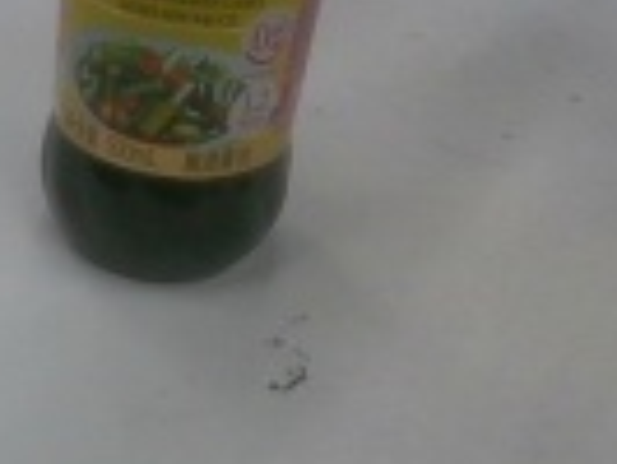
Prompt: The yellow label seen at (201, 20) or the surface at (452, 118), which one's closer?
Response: The yellow label seen at (201, 20).

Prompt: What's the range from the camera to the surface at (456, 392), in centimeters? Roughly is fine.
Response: Roughly 25 cm.

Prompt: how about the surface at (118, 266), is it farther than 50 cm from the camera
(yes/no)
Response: No.

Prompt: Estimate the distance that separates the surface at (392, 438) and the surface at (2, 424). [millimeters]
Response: Roughly 88 mm.

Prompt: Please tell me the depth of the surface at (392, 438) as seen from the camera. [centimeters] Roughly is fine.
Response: Roughly 24 cm.

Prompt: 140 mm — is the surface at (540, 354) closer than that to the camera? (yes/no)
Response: No.

